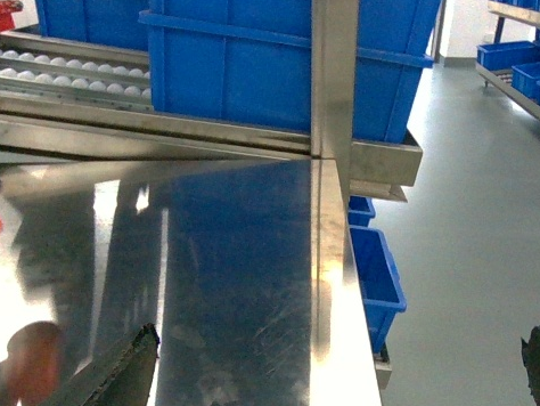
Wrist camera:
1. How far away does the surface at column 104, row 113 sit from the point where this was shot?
78.5 centimetres
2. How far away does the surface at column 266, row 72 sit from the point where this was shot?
77.7 centimetres
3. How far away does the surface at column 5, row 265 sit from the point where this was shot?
49.7 centimetres
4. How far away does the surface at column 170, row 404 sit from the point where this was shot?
32.5 centimetres
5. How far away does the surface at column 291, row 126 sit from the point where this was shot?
81.4 centimetres
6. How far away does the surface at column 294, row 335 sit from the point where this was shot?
38.2 centimetres
